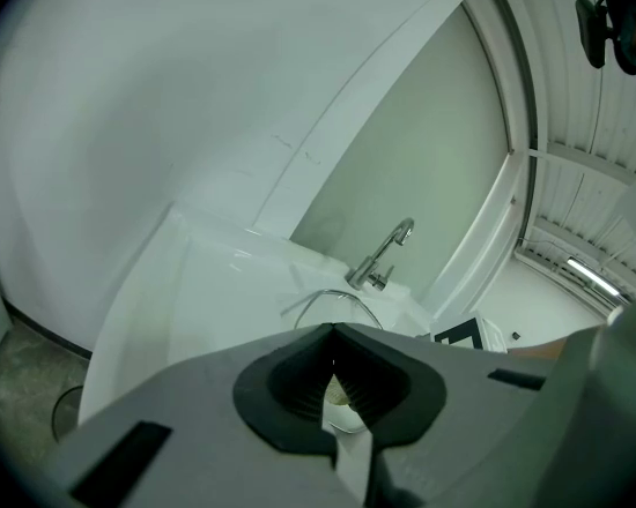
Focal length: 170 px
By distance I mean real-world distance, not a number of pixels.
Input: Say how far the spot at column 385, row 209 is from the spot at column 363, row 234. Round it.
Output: 15 cm
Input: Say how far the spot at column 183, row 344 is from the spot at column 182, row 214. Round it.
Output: 23 cm
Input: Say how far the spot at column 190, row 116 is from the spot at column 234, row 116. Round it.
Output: 8 cm
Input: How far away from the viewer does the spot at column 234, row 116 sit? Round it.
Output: 26 cm
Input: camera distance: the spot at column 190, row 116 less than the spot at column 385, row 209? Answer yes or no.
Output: Yes
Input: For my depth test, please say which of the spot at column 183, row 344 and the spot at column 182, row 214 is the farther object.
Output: The spot at column 182, row 214
